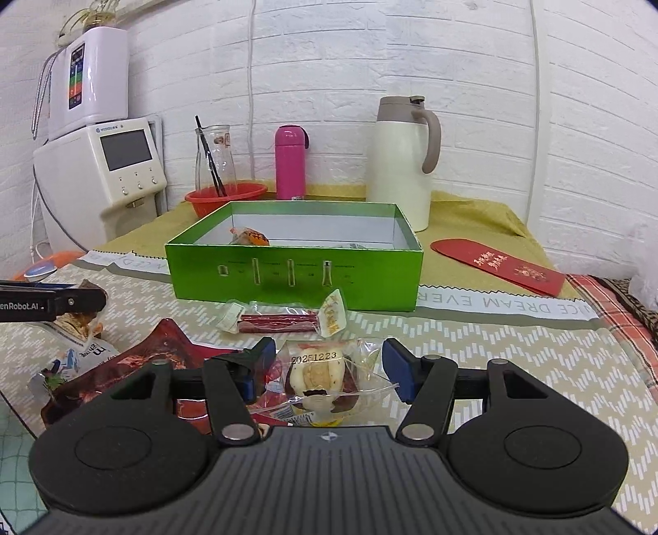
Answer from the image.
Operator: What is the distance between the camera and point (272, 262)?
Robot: approx. 12.0 inches
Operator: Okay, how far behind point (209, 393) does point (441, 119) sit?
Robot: approx. 20.0 inches
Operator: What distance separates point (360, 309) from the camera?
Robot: approx. 12.6 inches
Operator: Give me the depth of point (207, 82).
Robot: approx. 25.4 inches
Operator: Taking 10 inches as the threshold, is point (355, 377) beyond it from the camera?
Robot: no
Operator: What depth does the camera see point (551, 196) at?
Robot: approx. 22.5 inches
